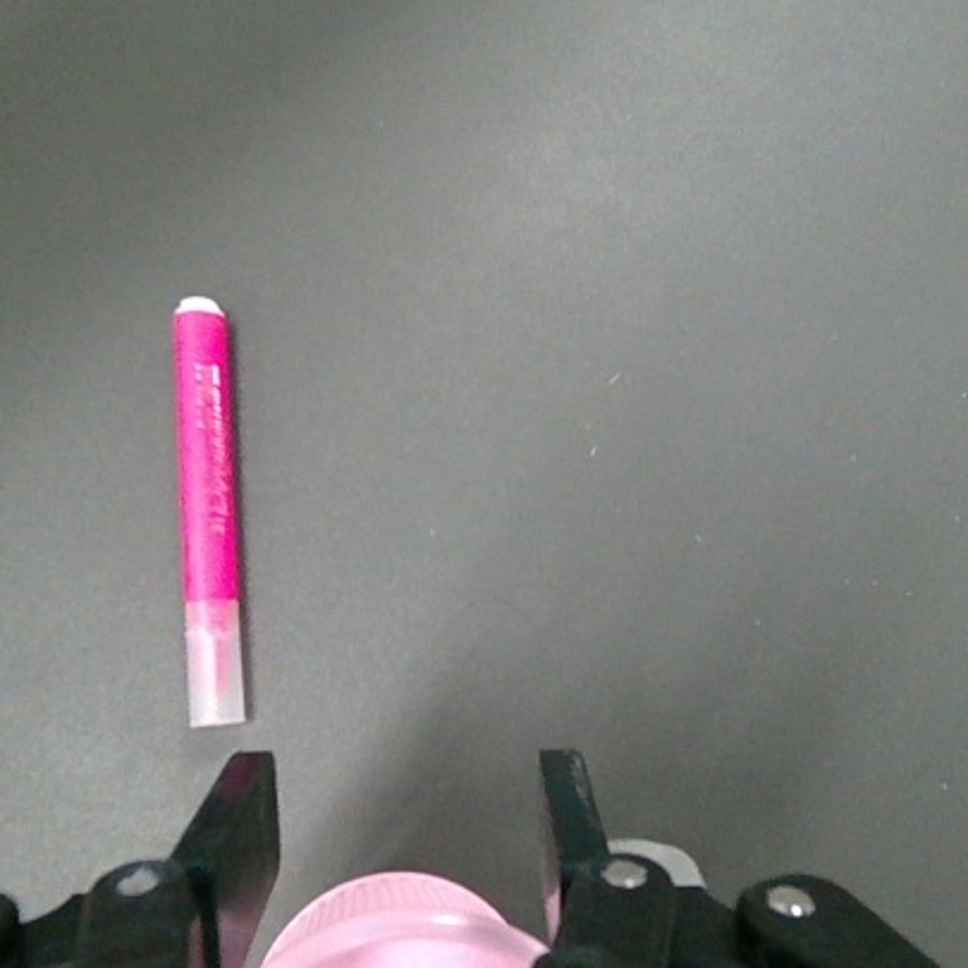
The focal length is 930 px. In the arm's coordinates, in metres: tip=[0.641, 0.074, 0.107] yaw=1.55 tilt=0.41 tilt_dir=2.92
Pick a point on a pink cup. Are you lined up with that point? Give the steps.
Pink cup: at (397, 964)
Going straight down, the gripper lands at: (400, 822)
Offset right in the picture ≈ -0.002 m
Offset up in the picture ≈ -0.024 m
Picture right, in the arm's axes = (cos(yaw), sin(yaw)) = (cos(1.55), sin(1.55)) = (0.021, 1.000)
Picture up, in the arm's axes = (-sin(yaw), cos(yaw)) = (-1.000, 0.021)
Move = offset right × picture right + offset up × picture up = -0.002 × (0.021, 1.000) + (-0.024) × (-1.000, 0.021) = (0.024, -0.003) m
Target = tip + move = (0.641, 0.074) + (0.024, -0.003) = (0.665, 0.071) m
Distance to move = √(0.024² + (-0.003)²) = 0.024 m
Lined up (within 0.02 m)? 0.024 ≥ 0.02, so no
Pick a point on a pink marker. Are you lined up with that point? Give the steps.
Pink marker: at (201, 338)
Going straight down, the gripper lands at: (400, 822)
Offset right in the picture ≈ -0.063 m
Offset up in the picture ≈ 0.145 m
Picture right, in the arm's axes = (cos(yaw), sin(yaw)) = (cos(1.55), sin(1.55)) = (0.021, 1.000)
Picture up, in the arm's axes = (-sin(yaw), cos(yaw)) = (-1.000, 0.021)
Move = offset right × picture right + offset up × picture up = -0.063 × (0.021, 1.000) + 0.145 × (-1.000, 0.021) = (-0.146, -0.060) m
Target = tip + move = (0.641, 0.074) + (-0.146, -0.060) = (0.495, 0.014) m
Distance to move = √((-0.146)² + (-0.060)²) = 0.158 m
Lined up (within 0.02 m)? 0.158 ≥ 0.02, so no
